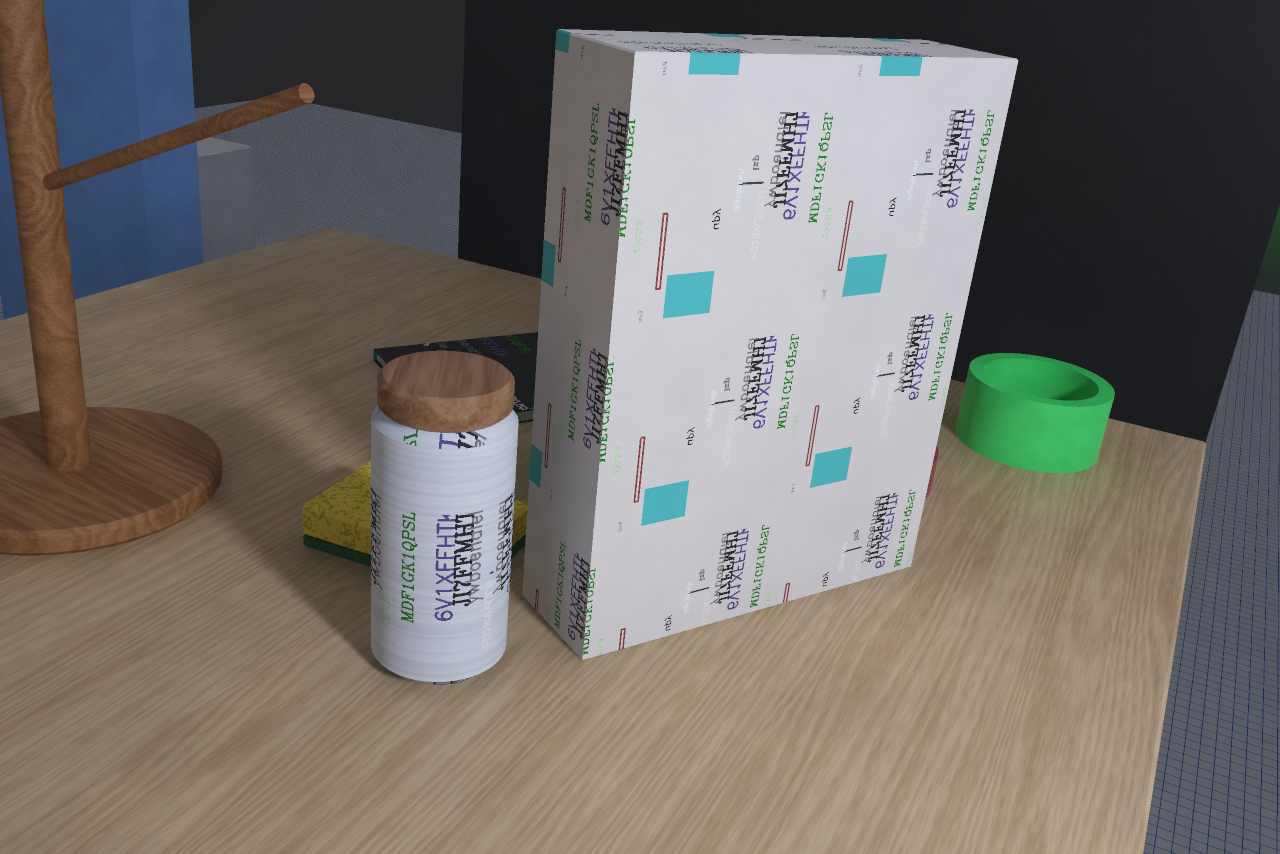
What's the 3D distance the box located at (x=746, y=317) to pixel (x=901, y=394)? Roughly is fine. about 12 cm
Distance of the box located at (x=746, y=317) from the lens? Roughly is fine. about 52 cm
camera to the jar located at (x=442, y=514) distance pls
Roughly is fine. about 48 cm
What's the range from the camera to pixel (x=550, y=285)? Roughly is fine. about 52 cm
Please estimate how far the jar located at (x=442, y=514) lies from pixel (x=961, y=239). Roughly is fine. about 28 cm
Pixel (x=406, y=562) from pixel (x=550, y=285), distance? Roughly is fine. about 13 cm
What's the depth to pixel (x=544, y=289)? Roughly is fine. about 53 cm
Pixel (x=782, y=361) is how far from the camera? Roughly is fine. about 54 cm
